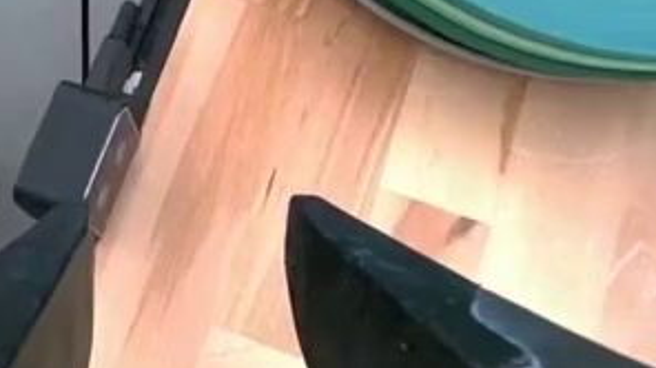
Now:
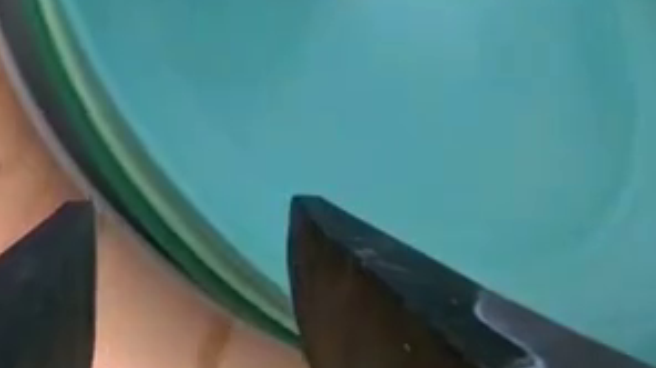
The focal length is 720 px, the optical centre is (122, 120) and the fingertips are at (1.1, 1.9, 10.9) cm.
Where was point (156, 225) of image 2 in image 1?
[455, 23]
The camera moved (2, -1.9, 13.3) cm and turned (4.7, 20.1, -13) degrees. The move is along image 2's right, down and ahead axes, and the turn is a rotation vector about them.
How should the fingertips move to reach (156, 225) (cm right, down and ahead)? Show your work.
Same point in image 1: (455, 23)
Lens distortion: small
With the camera's turn undone = (455, 23) rotated by (-4.7, -20.1, 13) degrees = (188, 132)
Shift in y = 132 - 225 = -93 px
Pixels from centre = 132 - 120 = 12 px
Depth = (focal length * move down - pixels from centre * move ahead) / shift = (720 * (-1.9) - 12 * 13.3) / (-93) = (-1368 - 159.6) / (-93) = -1527.6 / (-93) = 16.4 cm
Right of the camera = (x - centre x) * depth / focal length = (156 - 122) * 16.4 / 720 = 0.8 cm
Down from the camera = (y - centre y) * depth / focal length = (225 - 120) * 16.4 / 720 = 2.4 cm
Offset = (right, down, depth) - fingertips = (0.8, 2.4, 16.4) - (1.1, 1.9, 10.9) = (-0.3, 0.5, 5.5) cm
Between the fingers? no
